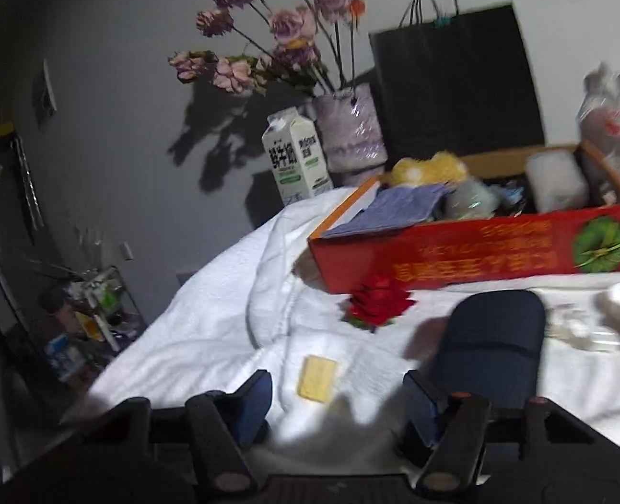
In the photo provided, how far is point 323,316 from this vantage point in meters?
0.35

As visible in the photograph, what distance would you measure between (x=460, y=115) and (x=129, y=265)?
4.996ft

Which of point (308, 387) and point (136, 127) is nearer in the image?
point (308, 387)

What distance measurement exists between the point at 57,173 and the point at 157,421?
2158 mm

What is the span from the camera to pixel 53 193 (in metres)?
1.79

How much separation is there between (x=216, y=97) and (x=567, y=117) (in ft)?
2.62

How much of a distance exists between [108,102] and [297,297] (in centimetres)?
121.0

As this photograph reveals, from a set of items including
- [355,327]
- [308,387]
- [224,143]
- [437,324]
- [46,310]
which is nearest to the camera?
[308,387]

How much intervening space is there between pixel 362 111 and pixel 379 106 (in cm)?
3.2

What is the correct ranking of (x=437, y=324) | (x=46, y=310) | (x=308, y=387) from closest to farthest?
(x=308, y=387), (x=437, y=324), (x=46, y=310)

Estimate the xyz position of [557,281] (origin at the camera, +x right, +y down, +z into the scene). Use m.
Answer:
(0.207, 0.020, 0.247)

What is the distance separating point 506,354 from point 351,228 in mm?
211

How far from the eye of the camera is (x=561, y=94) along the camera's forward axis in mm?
452

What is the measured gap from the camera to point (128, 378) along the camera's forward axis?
0.34 meters

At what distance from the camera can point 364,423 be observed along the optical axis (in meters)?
0.21

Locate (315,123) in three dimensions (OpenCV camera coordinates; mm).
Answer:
(8, -240, 638)

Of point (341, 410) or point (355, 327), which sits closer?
point (341, 410)

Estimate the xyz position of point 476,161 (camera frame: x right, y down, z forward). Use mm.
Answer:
(226, -131, 445)

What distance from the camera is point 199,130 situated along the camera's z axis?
3.074 ft

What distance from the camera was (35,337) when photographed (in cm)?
193.7

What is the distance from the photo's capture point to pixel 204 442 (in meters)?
0.07

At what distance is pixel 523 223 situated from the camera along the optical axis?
250 mm

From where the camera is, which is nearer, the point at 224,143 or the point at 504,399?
the point at 504,399
